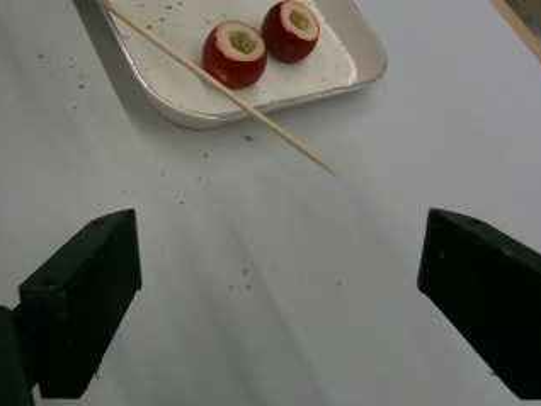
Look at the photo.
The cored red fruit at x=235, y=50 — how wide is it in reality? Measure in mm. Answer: Around 28 millimetres, I'd say.
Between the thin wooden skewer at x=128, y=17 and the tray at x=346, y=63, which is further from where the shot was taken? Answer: Probably the tray.
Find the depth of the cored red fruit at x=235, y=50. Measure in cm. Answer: I'd say 16.9 centimetres.
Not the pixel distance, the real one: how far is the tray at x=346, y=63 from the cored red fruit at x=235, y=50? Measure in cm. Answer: Straight line: 8.8 centimetres.
